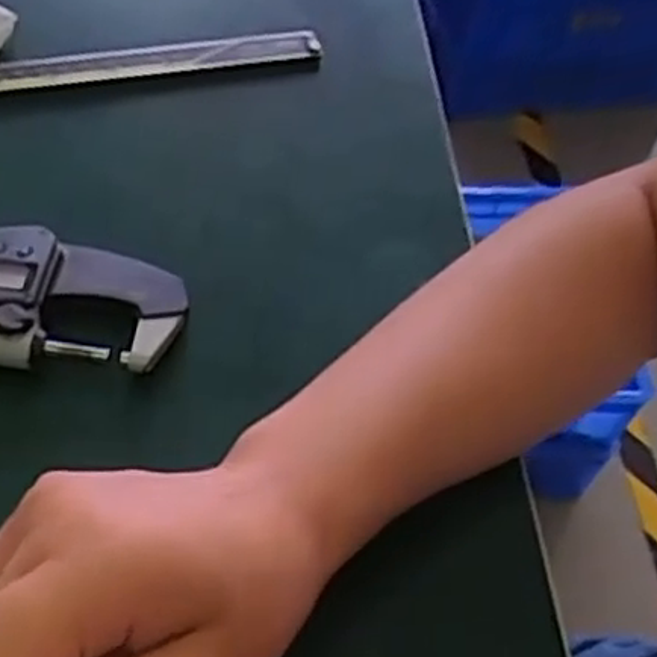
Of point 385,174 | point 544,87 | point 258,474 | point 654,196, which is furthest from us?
point 544,87

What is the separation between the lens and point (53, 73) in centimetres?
44.9

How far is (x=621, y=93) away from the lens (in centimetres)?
152.4

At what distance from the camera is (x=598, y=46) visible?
143.2 centimetres

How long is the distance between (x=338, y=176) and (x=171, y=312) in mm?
107

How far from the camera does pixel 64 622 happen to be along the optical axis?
22.3 cm

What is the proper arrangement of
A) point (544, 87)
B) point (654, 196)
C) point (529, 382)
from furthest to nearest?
point (544, 87) > point (654, 196) > point (529, 382)

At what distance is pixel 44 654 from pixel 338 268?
0.225 meters

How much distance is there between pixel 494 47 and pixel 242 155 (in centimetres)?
102.2

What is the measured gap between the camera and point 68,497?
251 millimetres

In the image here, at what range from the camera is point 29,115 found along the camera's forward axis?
0.434m

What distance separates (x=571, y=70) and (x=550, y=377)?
1188mm

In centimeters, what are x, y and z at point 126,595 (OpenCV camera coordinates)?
(-4.6, 6.1, 23.0)

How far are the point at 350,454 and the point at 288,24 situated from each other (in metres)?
0.253

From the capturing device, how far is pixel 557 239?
37.1 cm

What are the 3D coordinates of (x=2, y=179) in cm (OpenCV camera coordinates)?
(-12.8, -5.8, 40.6)

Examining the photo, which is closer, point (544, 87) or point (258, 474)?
point (258, 474)

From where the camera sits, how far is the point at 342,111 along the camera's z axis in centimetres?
46.0

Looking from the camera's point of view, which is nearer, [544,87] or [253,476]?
[253,476]

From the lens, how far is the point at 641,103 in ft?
5.087

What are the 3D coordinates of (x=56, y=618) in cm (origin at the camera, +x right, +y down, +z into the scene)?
(-6.0, 6.4, 22.3)

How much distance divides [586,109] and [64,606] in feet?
4.652

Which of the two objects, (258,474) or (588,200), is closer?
(258,474)
